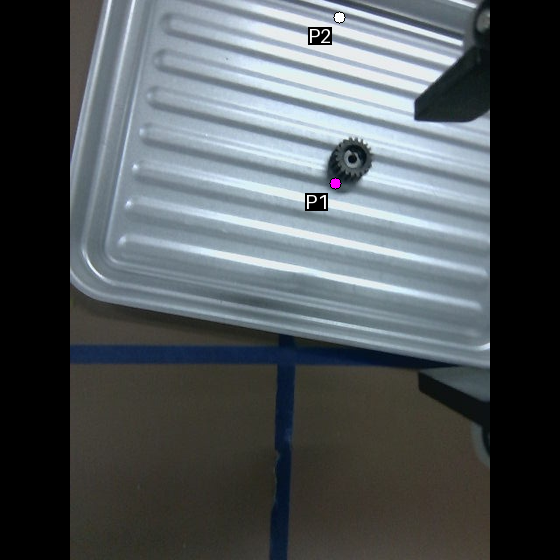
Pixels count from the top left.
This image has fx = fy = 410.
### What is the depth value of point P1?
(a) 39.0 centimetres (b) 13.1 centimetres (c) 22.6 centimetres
(c) 22.6 centimetres

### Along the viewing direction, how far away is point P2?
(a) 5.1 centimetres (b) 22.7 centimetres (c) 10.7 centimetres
(b) 22.7 centimetres

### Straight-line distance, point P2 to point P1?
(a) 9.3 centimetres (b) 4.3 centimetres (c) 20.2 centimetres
(a) 9.3 centimetres

